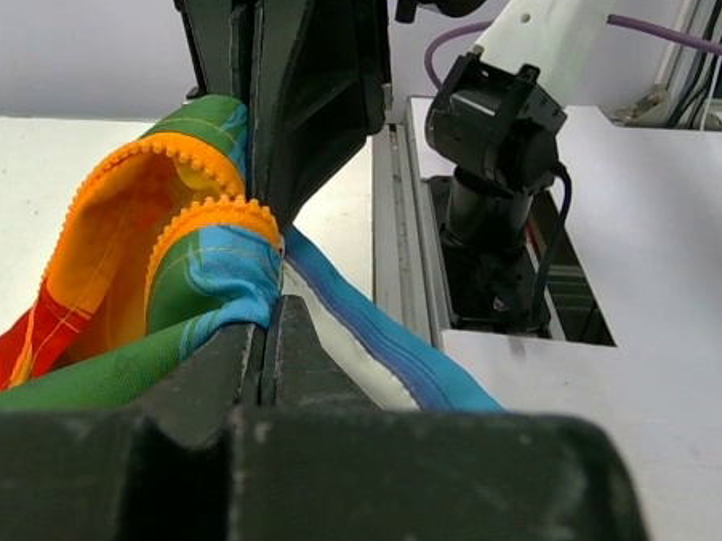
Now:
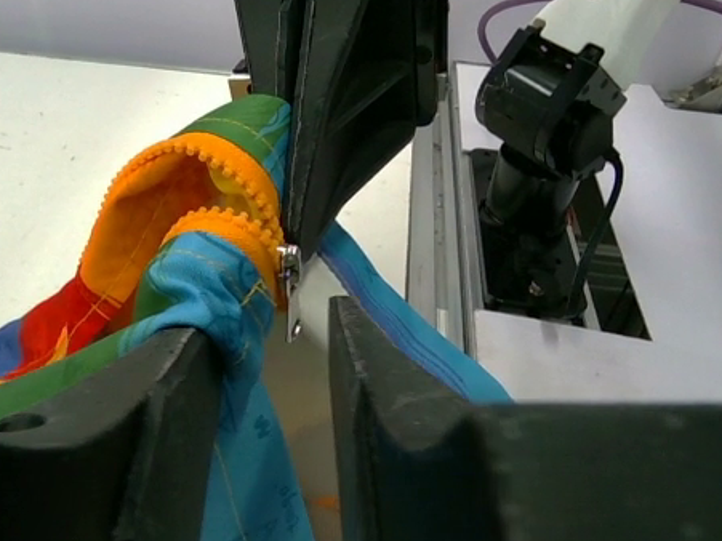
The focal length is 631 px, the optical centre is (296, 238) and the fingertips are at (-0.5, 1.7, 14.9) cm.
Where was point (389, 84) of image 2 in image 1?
[338, 90]
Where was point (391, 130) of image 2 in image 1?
[344, 138]
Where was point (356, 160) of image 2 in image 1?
[313, 164]
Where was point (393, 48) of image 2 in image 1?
[339, 57]
